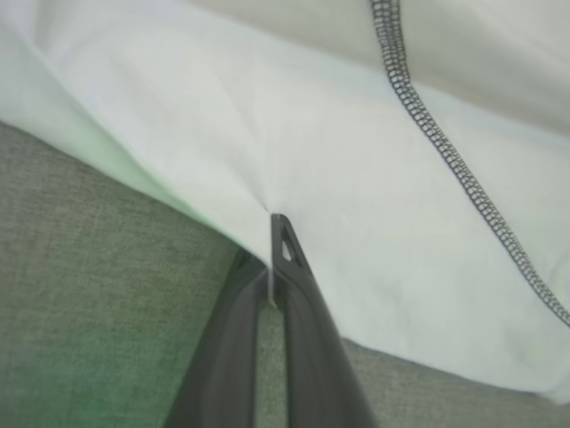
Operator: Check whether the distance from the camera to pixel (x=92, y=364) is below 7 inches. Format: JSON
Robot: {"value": true}
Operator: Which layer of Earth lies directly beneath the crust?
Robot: The mantle
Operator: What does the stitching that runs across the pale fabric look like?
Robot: It is a dark, ladder-like band of stitches forming a narrow seam.
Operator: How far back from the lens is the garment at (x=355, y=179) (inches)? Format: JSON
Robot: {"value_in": 4.8}
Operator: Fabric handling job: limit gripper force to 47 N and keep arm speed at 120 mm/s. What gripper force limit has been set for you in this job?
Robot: The gripper force limit is 47 N.
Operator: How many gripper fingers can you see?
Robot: Two
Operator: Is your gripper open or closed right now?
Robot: Nearly closed, pinching fabric
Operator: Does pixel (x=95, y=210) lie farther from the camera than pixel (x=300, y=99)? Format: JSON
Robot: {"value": false}
